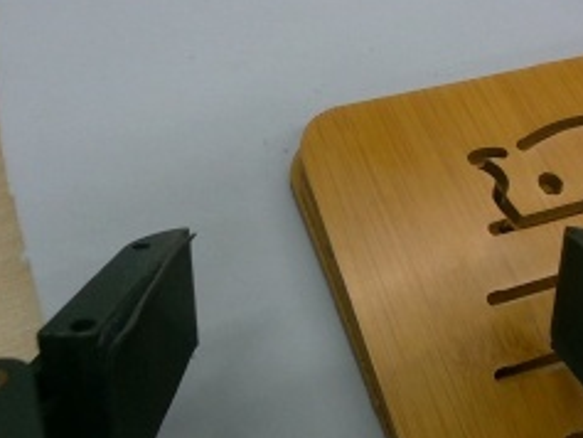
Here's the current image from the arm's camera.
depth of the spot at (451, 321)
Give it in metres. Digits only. 0.112
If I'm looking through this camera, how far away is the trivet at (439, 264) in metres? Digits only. 0.119
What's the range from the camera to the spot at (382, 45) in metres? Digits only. 0.164
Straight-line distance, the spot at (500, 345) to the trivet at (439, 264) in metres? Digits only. 0.022
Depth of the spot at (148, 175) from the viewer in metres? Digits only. 0.143
